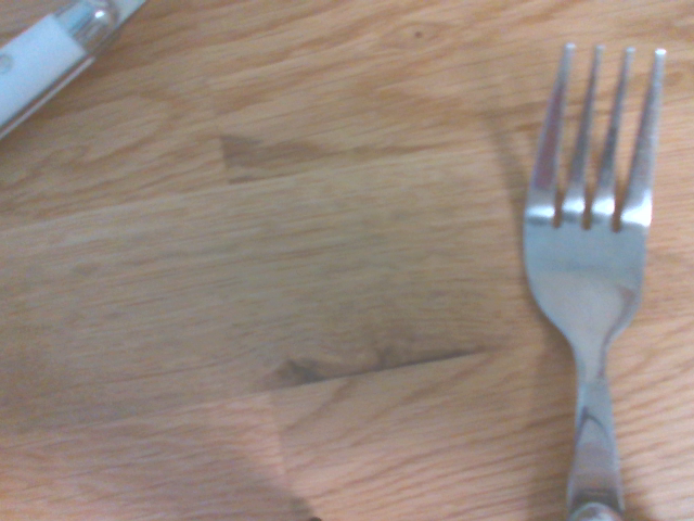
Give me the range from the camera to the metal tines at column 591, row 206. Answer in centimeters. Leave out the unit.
15.3

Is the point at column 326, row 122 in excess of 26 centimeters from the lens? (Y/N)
N

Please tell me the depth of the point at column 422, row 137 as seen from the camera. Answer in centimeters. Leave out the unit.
15.9

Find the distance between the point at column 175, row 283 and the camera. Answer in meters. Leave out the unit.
0.156

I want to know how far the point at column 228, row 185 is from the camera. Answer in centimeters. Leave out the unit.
15.9

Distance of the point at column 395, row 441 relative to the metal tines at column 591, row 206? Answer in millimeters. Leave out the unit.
70

